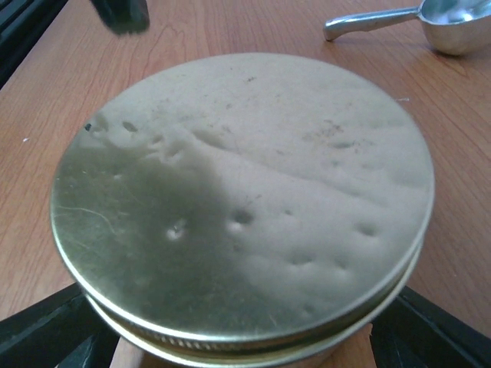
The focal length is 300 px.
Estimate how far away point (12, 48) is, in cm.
30.7
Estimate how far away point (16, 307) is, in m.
0.114
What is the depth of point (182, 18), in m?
0.289
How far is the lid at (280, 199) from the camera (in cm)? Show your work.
Actual size: about 7.8 cm
Opposite edges: (51, 199), (432, 199)
Apparent size = 432 - 51 = 381 px
Depth = focal length * actual size / apparent size = 300 * 7.8 / 381 = 6.1 cm
